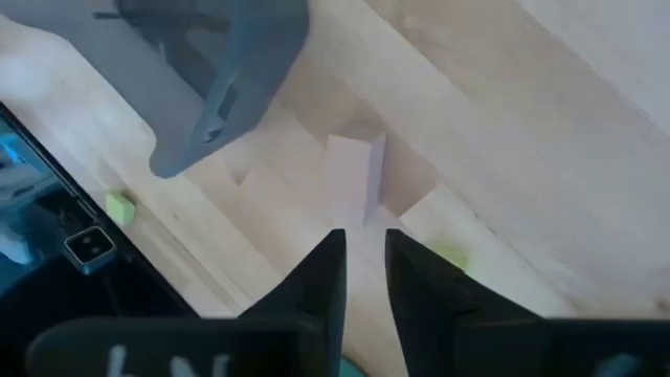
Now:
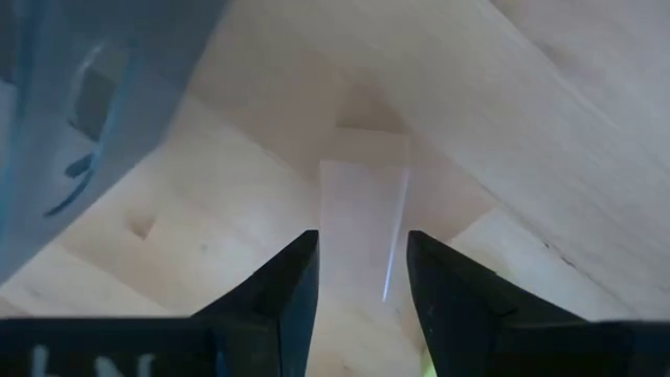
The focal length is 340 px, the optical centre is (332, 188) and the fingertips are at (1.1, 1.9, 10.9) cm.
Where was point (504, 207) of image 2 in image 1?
[446, 183]
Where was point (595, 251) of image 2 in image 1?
[508, 224]
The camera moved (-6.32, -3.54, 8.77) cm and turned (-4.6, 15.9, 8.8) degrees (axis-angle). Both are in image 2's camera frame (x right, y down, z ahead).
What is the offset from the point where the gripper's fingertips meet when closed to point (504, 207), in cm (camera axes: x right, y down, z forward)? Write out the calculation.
Match in image 1: (446, 183)
Lens distortion: small
Corrected for the turn = (446, 183) rotated by (4.6, -15.9, -8.8) degrees = (344, 147)
Parallax in x = 344 - 504 = -160 px
Pixels from centre = 344 - 332 = 12 px
Depth = (focal length × move right - pixels from centre × move ahead) / parallax = (340 × (-6.32) - 12 × 8.77) / (-160) = (-2148.8 - 105.24) / (-160) = -2254.04 / (-160) = 14.1 cm
Right of the camera = (x - centre x) × depth / focal length = (504 - 332) × 14.1 / 340 = 7.1 cm
Down from the camera = (y - centre y) × depth / focal length = (207 - 188) × 14.1 / 340 = 0.8 cm
Offset = (right, down, depth) - fingertips = (7.1, 0.8, 14.1) - (1.1, 1.9, 10.9) = (6.0, -1.1, 3.2) cm
Between the fingers? no
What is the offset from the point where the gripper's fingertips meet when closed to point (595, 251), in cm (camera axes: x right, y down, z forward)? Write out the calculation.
Match in image 1: (508, 224)
Lens distortion: small
Corrected for the turn = (508, 224) rotated by (4.6, -15.9, -8.8) degrees = (402, 177)
Parallax in x = 402 - 595 = -193 px
Pixels from centre = 402 - 332 = 70 px
Depth = (focal length × move right - pixels from centre × move ahead) / parallax = (340 × (-6.32) - 70 × 8.77) / (-193) = (-2148.8 - 613.9) / (-193) = -2762.7 / (-193) = 14.3 cm
Right of the camera = (x - centre x) × depth / focal length = (595 - 332) × 14.3 / 340 = 11.1 cm
Down from the camera = (y - centre y) × depth / focal length = (251 - 188) × 14.3 / 340 = 2.6 cm
Offset = (right, down, depth) - fingertips = (11.1, 2.6, 14.3) - (1.1, 1.9, 10.9) = (10.0, 0.7, 3.4) cm
Between the fingers? no
